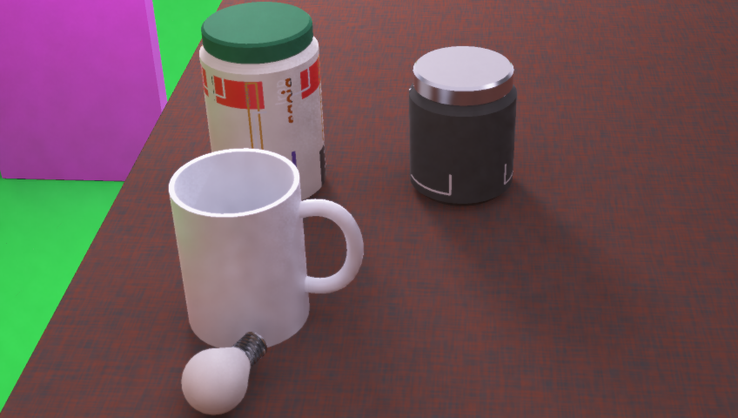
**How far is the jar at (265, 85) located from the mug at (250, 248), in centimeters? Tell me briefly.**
Roughly 15.4 cm.

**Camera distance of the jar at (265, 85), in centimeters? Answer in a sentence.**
The depth is 71.7 cm.

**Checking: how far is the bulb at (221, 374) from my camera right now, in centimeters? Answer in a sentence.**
I'd estimate 58.0 cm.

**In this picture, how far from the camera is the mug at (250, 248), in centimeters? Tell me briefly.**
Roughly 60.6 cm from the viewpoint.

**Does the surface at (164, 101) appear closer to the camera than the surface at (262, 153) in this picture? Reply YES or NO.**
NO

